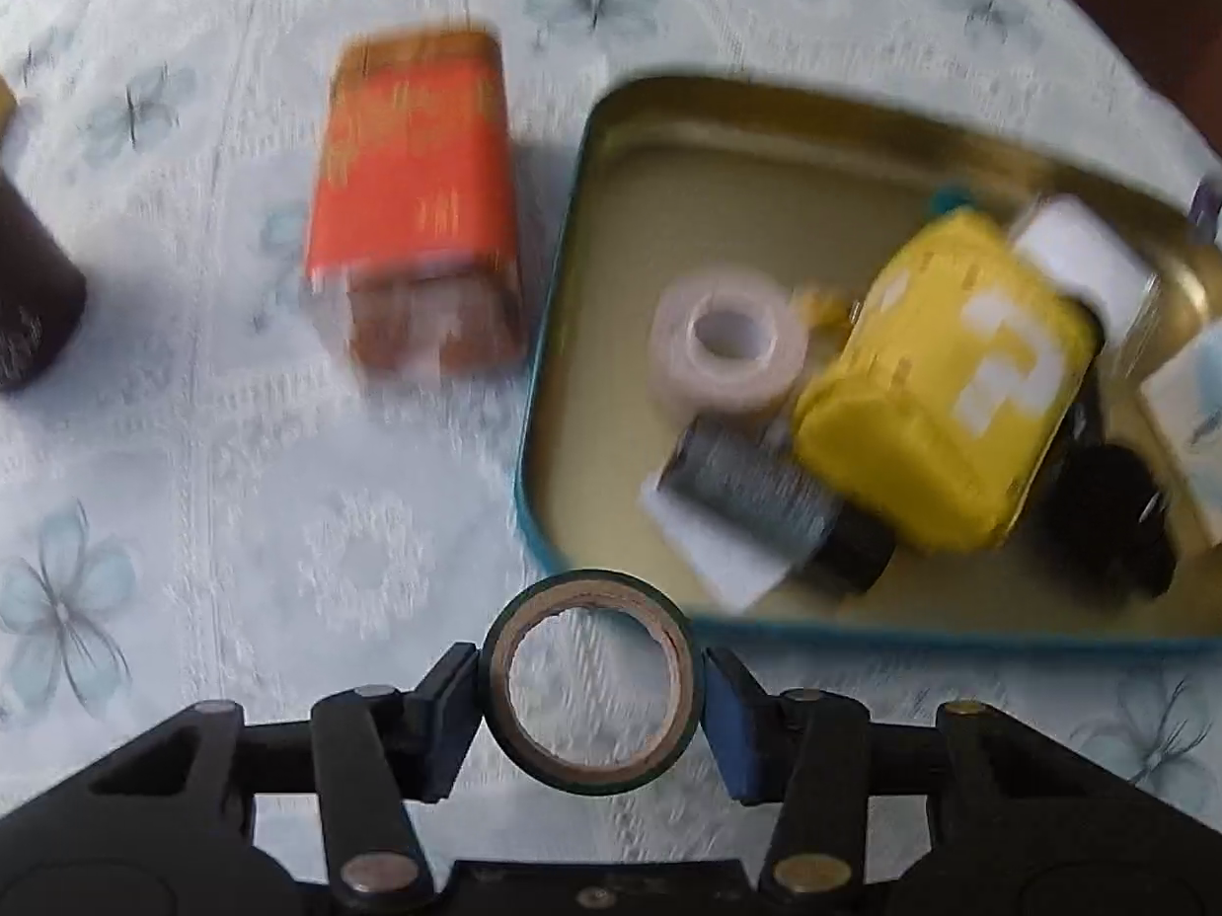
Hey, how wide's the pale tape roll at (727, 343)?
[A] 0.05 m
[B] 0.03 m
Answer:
[A] 0.05 m
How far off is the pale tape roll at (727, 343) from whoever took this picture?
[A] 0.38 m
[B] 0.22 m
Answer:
[B] 0.22 m
